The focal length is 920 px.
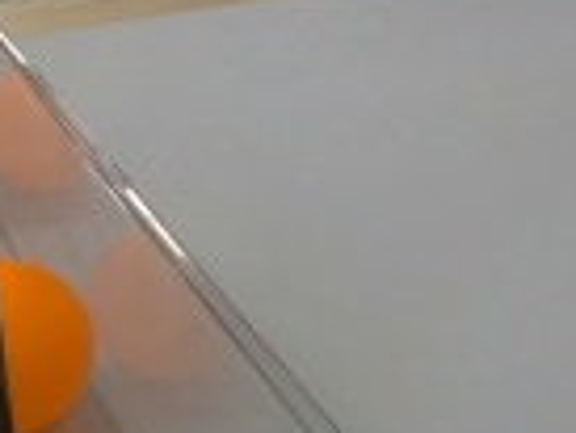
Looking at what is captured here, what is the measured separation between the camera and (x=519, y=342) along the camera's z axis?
260 mm

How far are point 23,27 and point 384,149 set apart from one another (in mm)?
228

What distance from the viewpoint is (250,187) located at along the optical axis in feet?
1.051

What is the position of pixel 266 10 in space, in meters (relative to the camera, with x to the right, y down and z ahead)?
(-0.010, -0.101, 0.454)

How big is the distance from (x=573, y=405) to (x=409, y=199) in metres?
0.104

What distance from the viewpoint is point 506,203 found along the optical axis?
32.2cm

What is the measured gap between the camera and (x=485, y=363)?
0.823ft

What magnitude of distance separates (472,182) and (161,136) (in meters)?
0.117

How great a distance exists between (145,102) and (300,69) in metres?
0.075

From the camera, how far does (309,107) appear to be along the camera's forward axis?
0.373 metres

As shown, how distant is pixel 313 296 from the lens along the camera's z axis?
0.272 m

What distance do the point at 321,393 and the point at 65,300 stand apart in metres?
0.074

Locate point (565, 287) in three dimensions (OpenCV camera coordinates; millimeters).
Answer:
(88, 23, 283)

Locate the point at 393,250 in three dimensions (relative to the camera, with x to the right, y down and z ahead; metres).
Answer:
(0.034, 0.011, 0.293)

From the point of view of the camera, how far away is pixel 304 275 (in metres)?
0.281

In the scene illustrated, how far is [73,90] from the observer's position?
0.371 metres

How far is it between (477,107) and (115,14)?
8.62 inches

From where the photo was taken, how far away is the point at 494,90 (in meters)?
0.397
